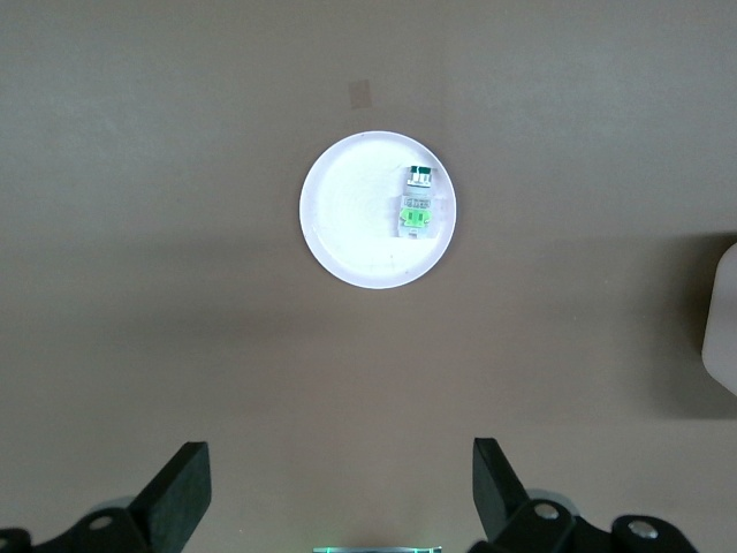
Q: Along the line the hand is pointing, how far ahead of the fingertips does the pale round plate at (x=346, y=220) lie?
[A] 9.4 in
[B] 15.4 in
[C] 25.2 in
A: B
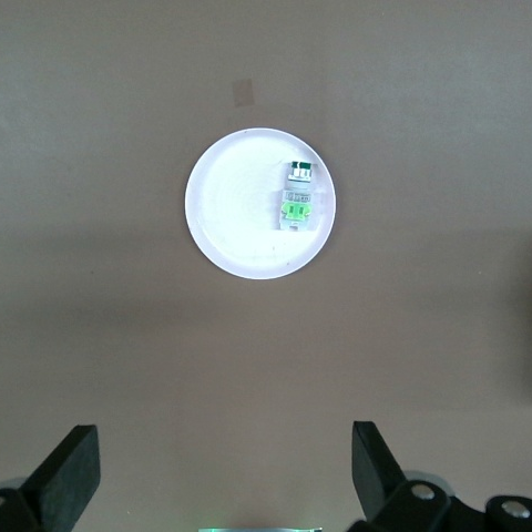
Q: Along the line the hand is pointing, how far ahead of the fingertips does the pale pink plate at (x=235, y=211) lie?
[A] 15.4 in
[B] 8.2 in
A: A
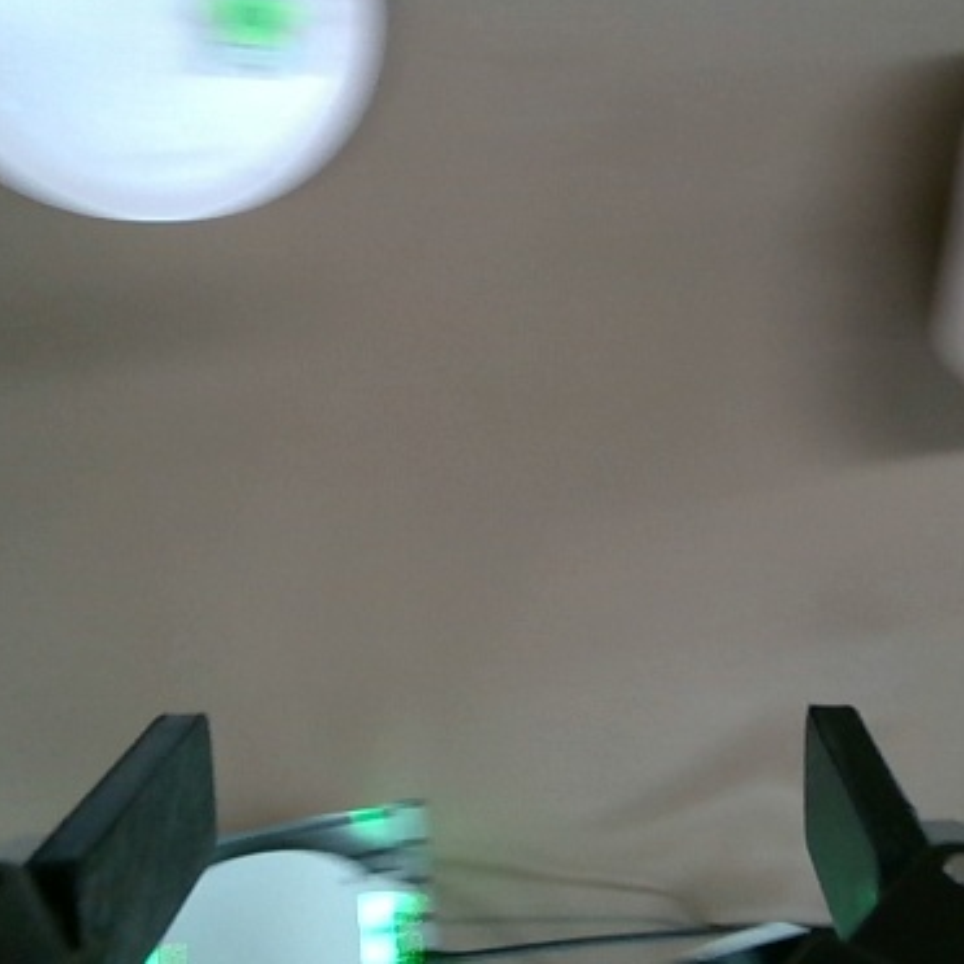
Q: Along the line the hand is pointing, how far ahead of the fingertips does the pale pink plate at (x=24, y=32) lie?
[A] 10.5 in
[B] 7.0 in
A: A
